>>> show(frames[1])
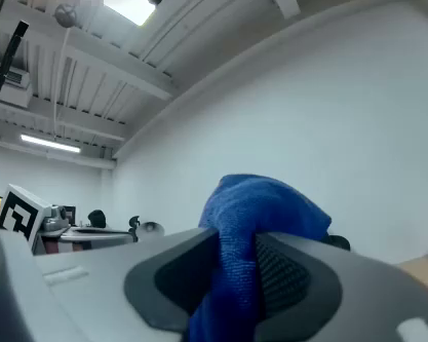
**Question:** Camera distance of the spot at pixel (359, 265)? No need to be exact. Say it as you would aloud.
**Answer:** forty-three millimetres

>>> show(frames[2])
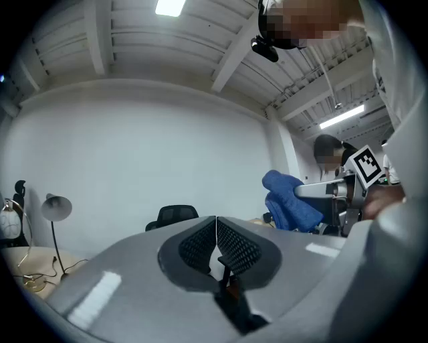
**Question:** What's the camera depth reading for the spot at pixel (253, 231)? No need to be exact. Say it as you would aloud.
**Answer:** seventy-four millimetres

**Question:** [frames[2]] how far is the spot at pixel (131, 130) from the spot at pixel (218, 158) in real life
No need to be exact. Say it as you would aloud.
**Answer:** eight hundred ninety millimetres

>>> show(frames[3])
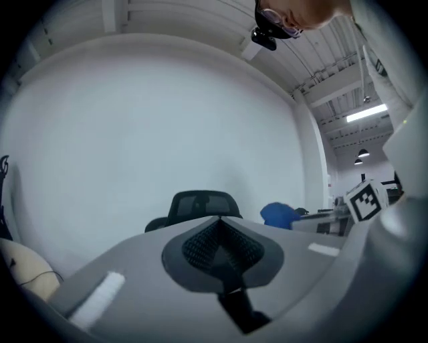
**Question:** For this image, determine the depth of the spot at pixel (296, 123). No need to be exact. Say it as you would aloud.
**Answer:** one thousand fourteen millimetres

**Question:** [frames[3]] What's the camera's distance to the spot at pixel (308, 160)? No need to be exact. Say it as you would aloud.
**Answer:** nine hundred fifteen millimetres

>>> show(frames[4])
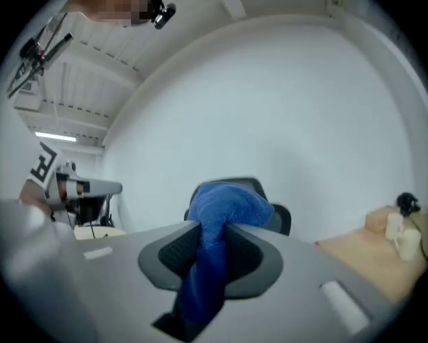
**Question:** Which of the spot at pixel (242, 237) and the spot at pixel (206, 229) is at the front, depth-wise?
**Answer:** the spot at pixel (242, 237)

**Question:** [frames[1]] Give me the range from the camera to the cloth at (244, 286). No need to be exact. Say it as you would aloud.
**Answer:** ninety-two millimetres

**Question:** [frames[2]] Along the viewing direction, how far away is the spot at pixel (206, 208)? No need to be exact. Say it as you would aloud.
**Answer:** nine hundred forty-eight millimetres

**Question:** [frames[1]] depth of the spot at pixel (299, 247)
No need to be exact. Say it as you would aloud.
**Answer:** sixty-nine millimetres

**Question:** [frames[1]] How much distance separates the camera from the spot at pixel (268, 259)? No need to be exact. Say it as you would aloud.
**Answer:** eighty-three millimetres

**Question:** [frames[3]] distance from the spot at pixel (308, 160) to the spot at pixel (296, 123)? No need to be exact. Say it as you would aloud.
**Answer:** four hundred ninety-seven millimetres

